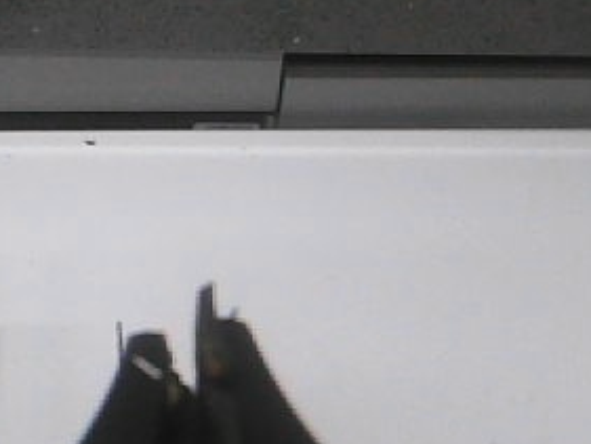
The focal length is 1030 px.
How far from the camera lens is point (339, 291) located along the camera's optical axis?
497mm

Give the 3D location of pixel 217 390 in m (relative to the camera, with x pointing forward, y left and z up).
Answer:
(0.096, 0.007, -0.015)

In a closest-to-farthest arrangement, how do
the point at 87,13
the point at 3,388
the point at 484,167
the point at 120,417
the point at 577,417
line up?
the point at 120,417
the point at 3,388
the point at 577,417
the point at 87,13
the point at 484,167

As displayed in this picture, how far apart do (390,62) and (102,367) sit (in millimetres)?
254

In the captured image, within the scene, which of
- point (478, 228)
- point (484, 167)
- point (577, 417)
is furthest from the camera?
point (484, 167)

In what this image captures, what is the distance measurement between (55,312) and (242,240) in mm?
102

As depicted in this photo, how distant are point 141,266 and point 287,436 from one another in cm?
41.1

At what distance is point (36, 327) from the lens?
17.93 inches

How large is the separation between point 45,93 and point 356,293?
0.20 m

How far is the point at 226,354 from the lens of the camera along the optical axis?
0.10 meters

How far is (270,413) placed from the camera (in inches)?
3.67

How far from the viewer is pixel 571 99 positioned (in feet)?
2.05

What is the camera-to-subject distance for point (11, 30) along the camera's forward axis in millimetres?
513

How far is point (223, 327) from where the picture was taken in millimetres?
109

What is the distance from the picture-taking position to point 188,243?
51.0cm

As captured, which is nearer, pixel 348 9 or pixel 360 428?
pixel 360 428

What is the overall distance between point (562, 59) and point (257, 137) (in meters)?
0.18

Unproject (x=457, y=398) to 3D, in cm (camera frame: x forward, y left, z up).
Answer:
(45.6, -6.7, -7.3)

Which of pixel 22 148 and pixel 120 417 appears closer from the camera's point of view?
pixel 120 417

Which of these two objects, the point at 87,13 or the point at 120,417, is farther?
the point at 87,13

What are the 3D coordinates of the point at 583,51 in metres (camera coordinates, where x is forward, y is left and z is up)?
(0.579, -0.155, 0.093)

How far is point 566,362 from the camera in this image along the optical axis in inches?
18.93

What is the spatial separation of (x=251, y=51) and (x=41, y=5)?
0.11 metres
